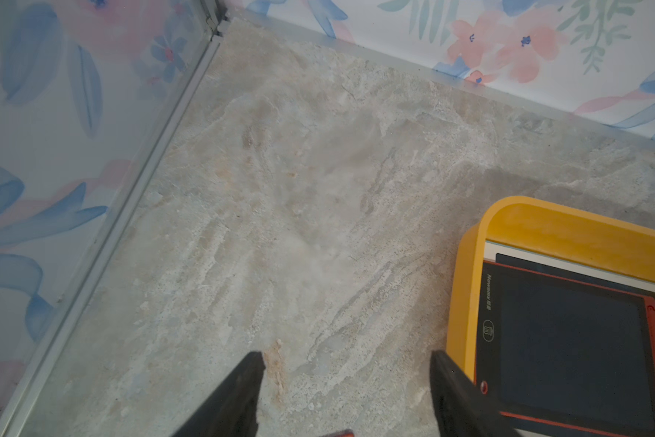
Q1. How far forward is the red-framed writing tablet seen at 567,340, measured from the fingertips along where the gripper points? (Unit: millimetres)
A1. Roughly 130 millimetres.

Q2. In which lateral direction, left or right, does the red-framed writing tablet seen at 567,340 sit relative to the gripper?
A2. My answer: right.

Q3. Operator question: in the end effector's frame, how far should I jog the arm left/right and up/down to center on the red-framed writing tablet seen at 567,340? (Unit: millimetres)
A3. Move 249 millimetres to the right and 155 millimetres down.

